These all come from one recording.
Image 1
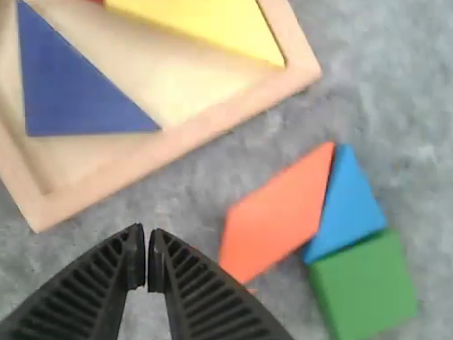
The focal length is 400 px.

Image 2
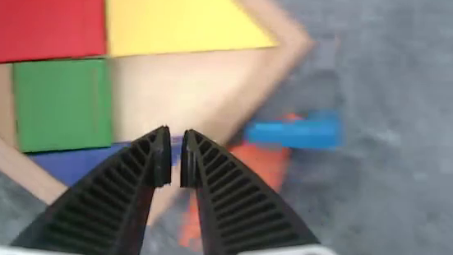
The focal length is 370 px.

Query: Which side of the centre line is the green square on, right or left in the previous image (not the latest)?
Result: right
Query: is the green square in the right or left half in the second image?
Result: left
